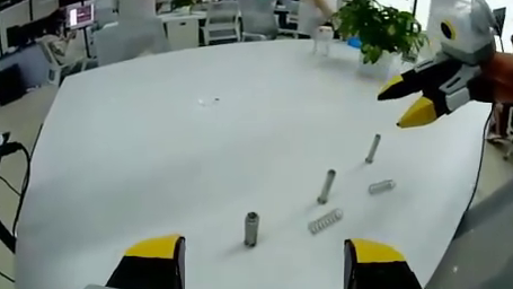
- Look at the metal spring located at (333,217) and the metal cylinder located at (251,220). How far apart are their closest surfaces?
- 7 cm
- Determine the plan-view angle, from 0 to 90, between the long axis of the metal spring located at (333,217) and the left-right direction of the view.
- 30°
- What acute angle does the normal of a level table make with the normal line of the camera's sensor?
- 54°
